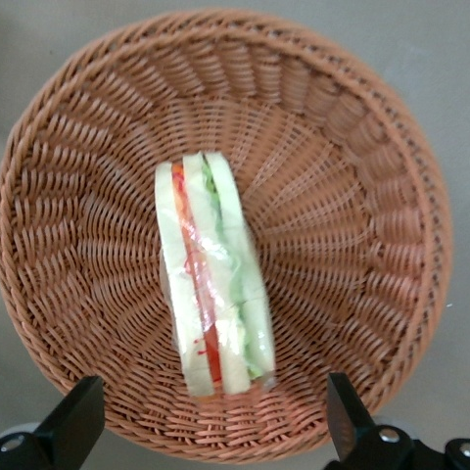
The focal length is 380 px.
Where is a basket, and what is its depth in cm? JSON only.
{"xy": [343, 193], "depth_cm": 26.7}
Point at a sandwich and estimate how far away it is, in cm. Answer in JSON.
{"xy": [216, 293], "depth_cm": 19.8}
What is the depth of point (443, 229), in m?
0.224
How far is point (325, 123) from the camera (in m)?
0.254
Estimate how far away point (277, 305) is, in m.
0.289
